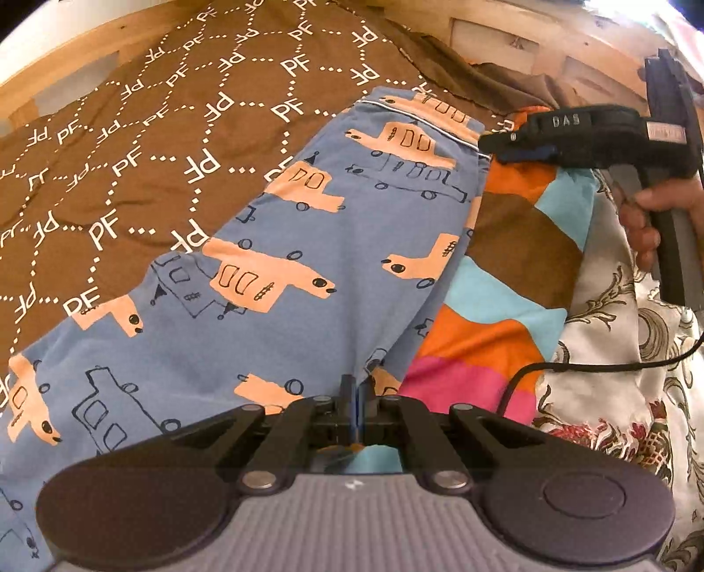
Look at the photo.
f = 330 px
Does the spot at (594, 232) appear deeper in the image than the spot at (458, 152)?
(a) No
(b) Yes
(a)
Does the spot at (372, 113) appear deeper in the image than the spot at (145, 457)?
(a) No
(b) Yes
(b)
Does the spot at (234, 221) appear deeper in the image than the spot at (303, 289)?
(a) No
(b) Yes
(b)
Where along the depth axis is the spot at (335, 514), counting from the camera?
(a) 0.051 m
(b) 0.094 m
(a)
